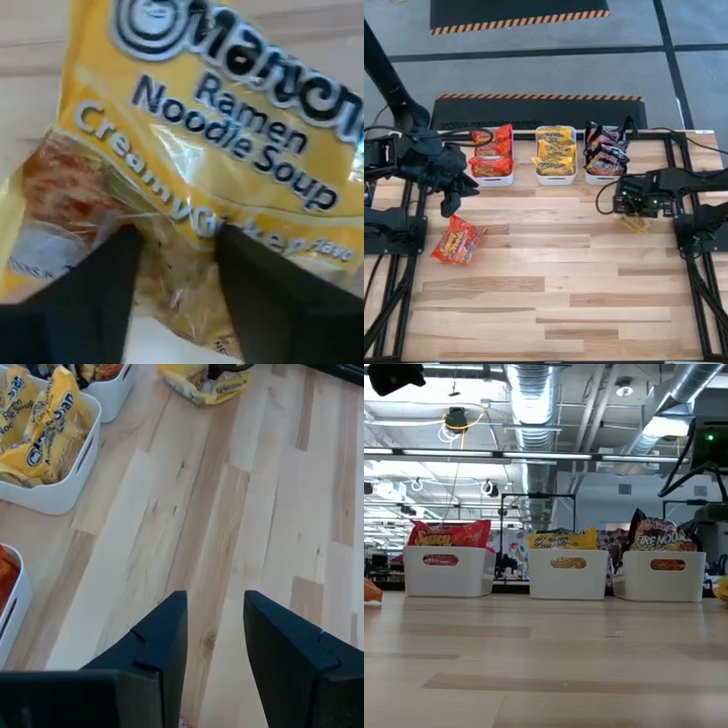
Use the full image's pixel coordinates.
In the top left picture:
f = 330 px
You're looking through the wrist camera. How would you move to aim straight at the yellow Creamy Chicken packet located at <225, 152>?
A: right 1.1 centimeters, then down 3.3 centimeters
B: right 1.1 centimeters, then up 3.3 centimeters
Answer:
B
